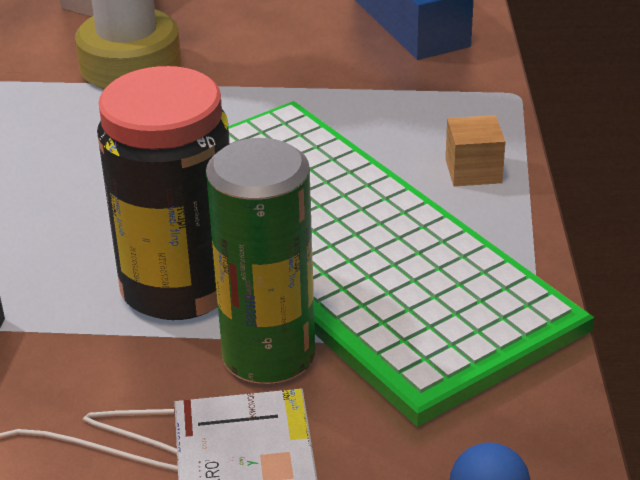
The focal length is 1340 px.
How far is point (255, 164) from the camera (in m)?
0.682
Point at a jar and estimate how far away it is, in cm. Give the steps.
Location: (162, 187)
Endpoints: (153, 67), (189, 318)
Apparent span = √((189 − 153)² + (318 − 67)²) = 254 px
Actual span ≈ 14.7 cm
Depth = focal length × actual span / apparent span = 1340 × 14.7 / 254 = 77.6 cm
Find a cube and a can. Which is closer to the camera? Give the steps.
Cube: pixel (475, 150), depth ≈ 88.1 cm
Can: pixel (263, 258), depth ≈ 68.9 cm
Depths: 68.9 < 88.1
Answer: can
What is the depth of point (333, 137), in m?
0.917
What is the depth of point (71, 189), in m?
0.903
